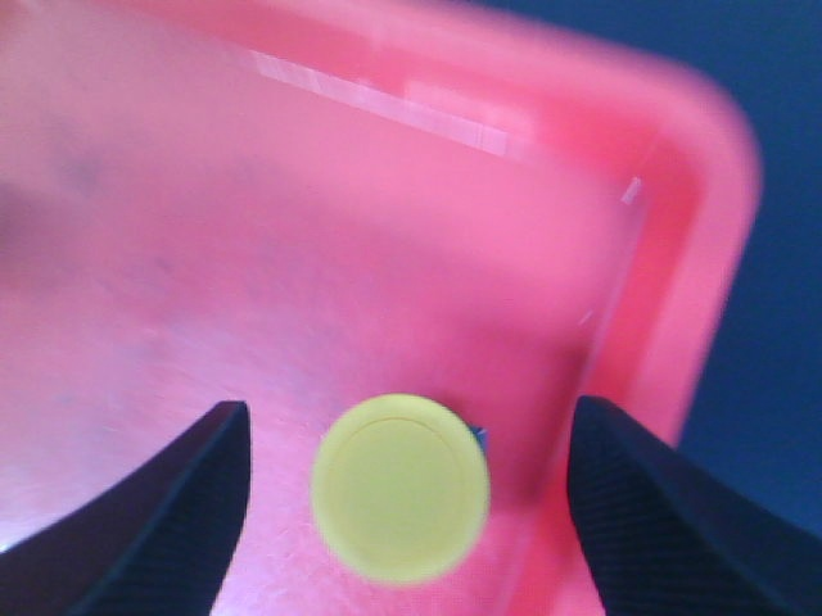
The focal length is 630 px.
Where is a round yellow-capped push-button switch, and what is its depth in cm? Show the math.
Position in the image: (401, 490)
Endpoints: (400, 394), (400, 583)
Size in the image = 583 - 394 = 189 px
Physical size ≈ 4.0 cm
Depth = focal length × physical size / size in the image = 630 × 4.0 / 189 = 13.3 cm
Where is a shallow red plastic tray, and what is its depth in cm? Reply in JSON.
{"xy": [301, 211], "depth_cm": 24.2}
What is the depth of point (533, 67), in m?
0.214
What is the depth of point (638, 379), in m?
0.187
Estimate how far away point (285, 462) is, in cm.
22.0
